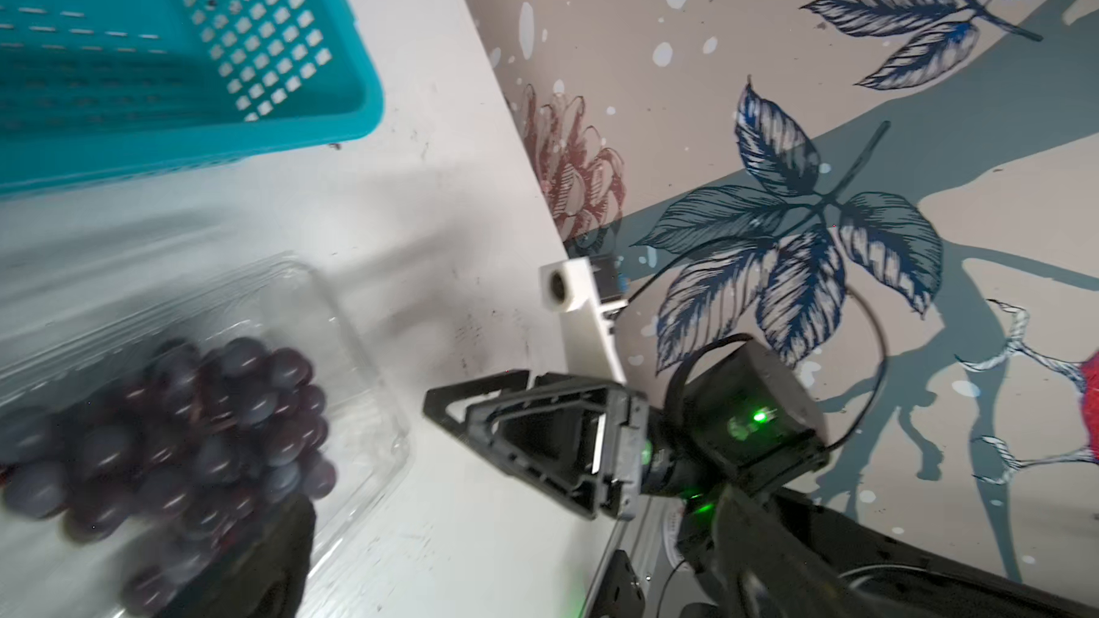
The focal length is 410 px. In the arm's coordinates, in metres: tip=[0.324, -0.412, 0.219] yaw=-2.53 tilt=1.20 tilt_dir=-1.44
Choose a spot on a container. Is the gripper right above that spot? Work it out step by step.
Container: at (60, 586)
Spot straight below the gripper: (207, 513)
Error right in the picture ≈ -0.045 m
Error up in the picture ≈ -0.024 m
Picture right, in the arm's axes = (cos(yaw), sin(yaw)) = (cos(-2.53), sin(-2.53)) = (-0.819, -0.574)
Picture up, in the arm's axes = (-sin(yaw), cos(yaw)) = (0.574, -0.819)
Move = error right × picture right + error up × picture up = -0.045 × (-0.819, -0.574) + (-0.024) × (0.574, -0.819) = (0.023, 0.045) m
Goal = tip + move = (0.324, -0.412) + (0.023, 0.045) = (0.347, -0.367) m
Length of the move = √(0.023² + 0.045²) = 0.051 m
Lined up (within 0.02 m)? 0.051 ≥ 0.02, so no
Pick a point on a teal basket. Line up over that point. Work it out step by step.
Teal basket: at (137, 45)
Spot straight below the gripper: (207, 513)
Error right in the picture ≈ -0.108 m
Error up in the picture ≈ 0.225 m
Picture right, in the arm's axes = (cos(yaw), sin(yaw)) = (cos(-2.53), sin(-2.53)) = (-0.819, -0.574)
Picture up, in the arm's axes = (-sin(yaw), cos(yaw)) = (0.574, -0.819)
Move = error right × picture right + error up × picture up = -0.108 × (-0.819, -0.574) + 0.225 × (0.574, -0.819) = (0.218, -0.122) m
Goal = tip + move = (0.324, -0.412) + (0.218, -0.122) = (0.542, -0.534) m
Length of the move = √(0.218² + (-0.122)²) = 0.250 m
Lined up before moving (within 0.02 m)? 0.250 ≥ 0.02, so no
